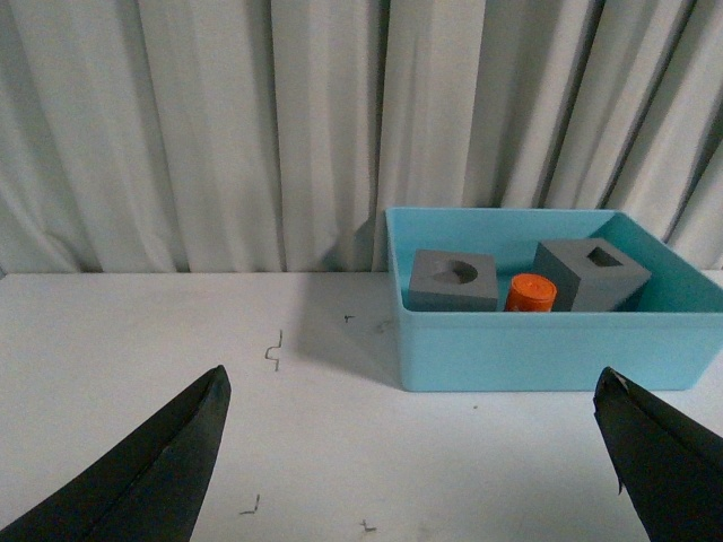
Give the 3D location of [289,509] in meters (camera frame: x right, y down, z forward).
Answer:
(-0.054, 0.177, 0.341)

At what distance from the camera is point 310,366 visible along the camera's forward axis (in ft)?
1.567

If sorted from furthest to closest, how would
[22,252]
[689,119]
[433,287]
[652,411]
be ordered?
[22,252] → [689,119] → [433,287] → [652,411]

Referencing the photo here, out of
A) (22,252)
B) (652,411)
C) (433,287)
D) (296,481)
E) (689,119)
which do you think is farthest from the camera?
(22,252)

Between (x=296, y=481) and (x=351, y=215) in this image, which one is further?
(x=351, y=215)

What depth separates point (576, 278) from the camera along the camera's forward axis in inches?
19.01

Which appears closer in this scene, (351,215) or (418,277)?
(418,277)

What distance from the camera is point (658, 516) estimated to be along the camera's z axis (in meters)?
0.082

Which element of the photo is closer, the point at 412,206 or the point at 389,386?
the point at 389,386

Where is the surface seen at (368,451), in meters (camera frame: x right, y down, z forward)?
(0.007, 0.149, 0.388)

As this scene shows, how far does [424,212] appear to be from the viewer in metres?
0.584

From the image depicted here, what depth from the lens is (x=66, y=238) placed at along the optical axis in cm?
59.9

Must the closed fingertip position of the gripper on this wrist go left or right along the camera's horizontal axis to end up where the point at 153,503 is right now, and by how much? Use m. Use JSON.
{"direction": "left", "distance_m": 0.042}

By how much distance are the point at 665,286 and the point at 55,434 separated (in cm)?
63.1

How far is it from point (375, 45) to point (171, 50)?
0.699 feet

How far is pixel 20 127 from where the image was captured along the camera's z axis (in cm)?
51.0

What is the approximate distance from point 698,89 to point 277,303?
555mm

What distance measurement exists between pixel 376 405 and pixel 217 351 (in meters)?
0.189

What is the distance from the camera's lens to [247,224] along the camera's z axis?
59.3 centimetres

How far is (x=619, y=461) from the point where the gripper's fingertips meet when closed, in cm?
4.8

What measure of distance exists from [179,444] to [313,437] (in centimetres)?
34.2

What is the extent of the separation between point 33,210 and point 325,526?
20.77 inches

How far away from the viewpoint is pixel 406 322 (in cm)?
39.6

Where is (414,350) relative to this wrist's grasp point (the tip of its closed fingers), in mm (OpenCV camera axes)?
(39, 45, 309)

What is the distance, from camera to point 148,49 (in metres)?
0.464

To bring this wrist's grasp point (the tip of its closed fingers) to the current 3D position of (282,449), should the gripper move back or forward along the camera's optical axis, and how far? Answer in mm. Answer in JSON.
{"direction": "forward", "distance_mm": 286}

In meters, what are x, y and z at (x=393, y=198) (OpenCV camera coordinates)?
(0.041, -0.101, 0.573)
